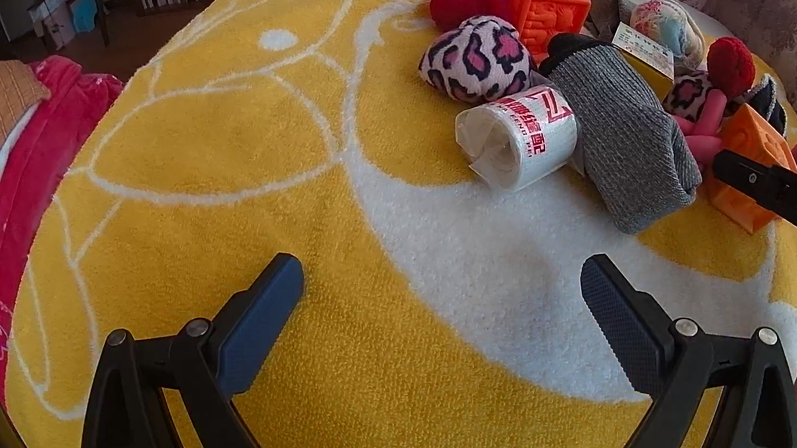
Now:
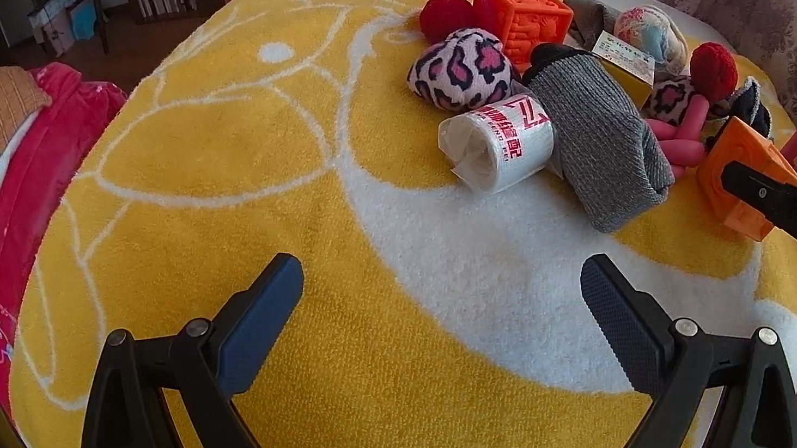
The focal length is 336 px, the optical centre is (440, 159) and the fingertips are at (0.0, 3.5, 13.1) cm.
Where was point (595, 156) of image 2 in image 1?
[622, 153]
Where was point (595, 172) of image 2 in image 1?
[621, 169]
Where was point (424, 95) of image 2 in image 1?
[437, 85]
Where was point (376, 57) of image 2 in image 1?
[384, 45]
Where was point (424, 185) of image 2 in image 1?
[438, 181]
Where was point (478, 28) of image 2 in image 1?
[493, 16]
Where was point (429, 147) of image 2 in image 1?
[443, 141]
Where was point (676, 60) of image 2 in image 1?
[693, 54]
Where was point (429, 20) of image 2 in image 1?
[441, 7]
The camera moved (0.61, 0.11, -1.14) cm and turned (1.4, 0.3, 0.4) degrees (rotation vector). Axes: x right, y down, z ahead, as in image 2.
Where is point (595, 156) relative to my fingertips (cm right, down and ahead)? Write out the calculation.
In image 1: (622, 153)
Lens distortion: too large to triangulate
Depth by eye ≈ 13.4 cm
Right of the camera ≈ 6.7 cm
Down from the camera ≈ -0.1 cm
Offset = (right, down, depth) − fingertips = (6.7, -0.1, 13.4) − (0.0, 3.5, 13.1) = (6.7, -3.6, 0.3) cm
Between the fingers? no
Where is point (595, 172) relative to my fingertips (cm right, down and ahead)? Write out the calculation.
In image 1: (621, 169)
Lens distortion: too large to triangulate
Depth by eye ≈ 13.4 cm
Right of the camera ≈ 6.7 cm
Down from the camera ≈ 0.6 cm
Offset = (right, down, depth) − fingertips = (6.7, 0.6, 13.4) − (0.0, 3.5, 13.1) = (6.7, -2.9, 0.3) cm
Between the fingers? no
